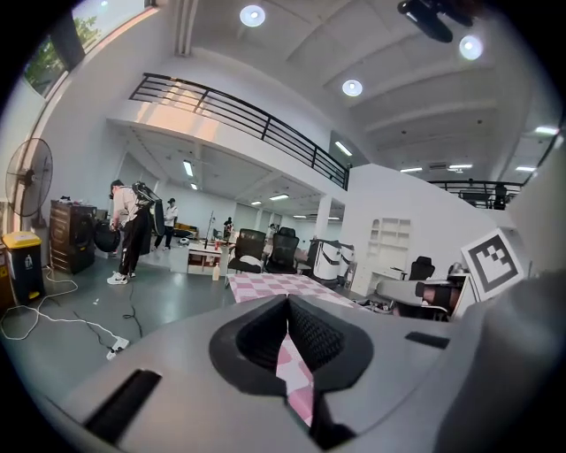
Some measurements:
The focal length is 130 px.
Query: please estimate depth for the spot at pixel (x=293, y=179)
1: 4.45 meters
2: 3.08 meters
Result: 2
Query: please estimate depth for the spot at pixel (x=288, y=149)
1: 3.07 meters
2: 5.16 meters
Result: 1
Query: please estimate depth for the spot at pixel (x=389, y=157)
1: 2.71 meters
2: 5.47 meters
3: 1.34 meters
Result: 2
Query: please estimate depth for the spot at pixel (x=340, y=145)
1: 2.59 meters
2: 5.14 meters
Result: 2
